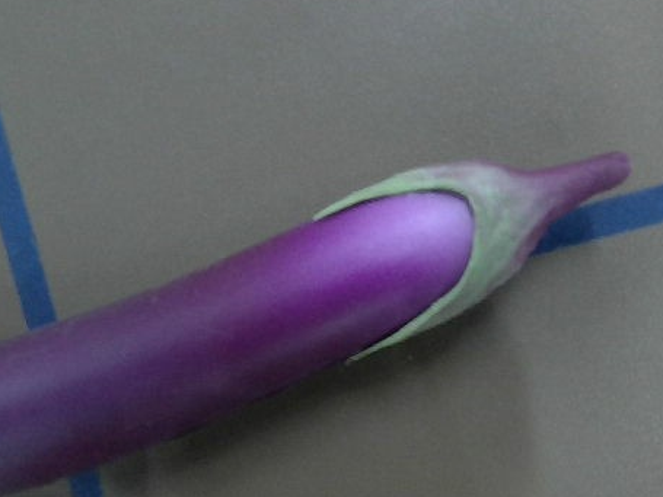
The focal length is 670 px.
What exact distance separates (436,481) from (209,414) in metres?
0.068

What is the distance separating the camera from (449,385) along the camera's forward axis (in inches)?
7.33

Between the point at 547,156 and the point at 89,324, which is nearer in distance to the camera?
the point at 89,324

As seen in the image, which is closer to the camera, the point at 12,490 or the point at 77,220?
the point at 12,490

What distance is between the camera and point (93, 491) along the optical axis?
0.197m

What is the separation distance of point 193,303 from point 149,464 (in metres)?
0.067

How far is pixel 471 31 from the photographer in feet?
0.610

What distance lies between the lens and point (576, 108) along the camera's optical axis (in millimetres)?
183

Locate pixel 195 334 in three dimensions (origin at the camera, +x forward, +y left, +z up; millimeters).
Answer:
(155, 31, -20)

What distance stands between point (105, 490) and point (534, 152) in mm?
157

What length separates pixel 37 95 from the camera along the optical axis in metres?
0.200

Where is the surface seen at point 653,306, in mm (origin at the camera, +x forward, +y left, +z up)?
(180, -86, -16)

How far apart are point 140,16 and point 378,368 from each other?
122 mm

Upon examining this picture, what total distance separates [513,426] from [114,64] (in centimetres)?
15.4

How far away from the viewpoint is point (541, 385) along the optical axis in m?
0.183

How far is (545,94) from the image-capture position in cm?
18.4

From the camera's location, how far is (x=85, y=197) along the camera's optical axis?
0.198 metres

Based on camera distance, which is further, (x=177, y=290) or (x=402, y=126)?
(x=402, y=126)

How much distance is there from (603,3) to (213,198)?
0.390 ft

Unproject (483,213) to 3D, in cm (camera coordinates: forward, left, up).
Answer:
(15.3, -3.4, 0.8)

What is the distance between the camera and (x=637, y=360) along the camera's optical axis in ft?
0.593
